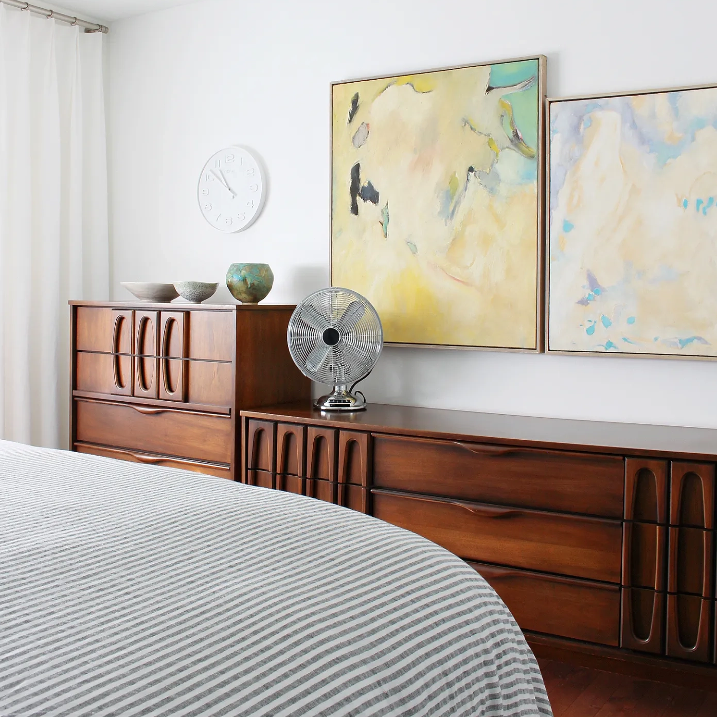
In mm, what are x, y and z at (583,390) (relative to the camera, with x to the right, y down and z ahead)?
(801, 115, 2733)

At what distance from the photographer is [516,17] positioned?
109 inches

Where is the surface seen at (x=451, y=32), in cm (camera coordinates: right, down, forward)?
(35, -124, 291)

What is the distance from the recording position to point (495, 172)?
2.80m

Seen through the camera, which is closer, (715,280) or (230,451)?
(715,280)

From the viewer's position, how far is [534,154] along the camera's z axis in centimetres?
272

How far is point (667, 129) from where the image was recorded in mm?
2495

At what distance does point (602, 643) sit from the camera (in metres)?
2.25

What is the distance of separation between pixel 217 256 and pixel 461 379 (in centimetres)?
135

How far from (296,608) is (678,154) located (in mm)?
2138

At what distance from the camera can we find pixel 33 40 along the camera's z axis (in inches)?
143

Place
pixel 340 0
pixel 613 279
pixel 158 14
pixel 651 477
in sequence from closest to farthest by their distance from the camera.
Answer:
1. pixel 651 477
2. pixel 613 279
3. pixel 340 0
4. pixel 158 14

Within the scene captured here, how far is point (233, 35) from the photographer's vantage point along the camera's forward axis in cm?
349

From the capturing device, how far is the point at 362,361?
2.89 m

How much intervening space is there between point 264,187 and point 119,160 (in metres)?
1.00

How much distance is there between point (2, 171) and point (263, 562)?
3.06 m

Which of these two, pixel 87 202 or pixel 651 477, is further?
pixel 87 202

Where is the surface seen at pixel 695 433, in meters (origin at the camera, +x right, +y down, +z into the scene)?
(1.07, 0.24, 2.42)

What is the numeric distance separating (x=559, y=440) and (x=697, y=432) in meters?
0.50

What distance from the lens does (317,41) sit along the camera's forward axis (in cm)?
325

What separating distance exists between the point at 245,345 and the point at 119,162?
156 cm

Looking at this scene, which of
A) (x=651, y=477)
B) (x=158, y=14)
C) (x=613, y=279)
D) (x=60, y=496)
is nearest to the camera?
(x=60, y=496)

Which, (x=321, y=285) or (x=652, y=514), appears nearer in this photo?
(x=652, y=514)
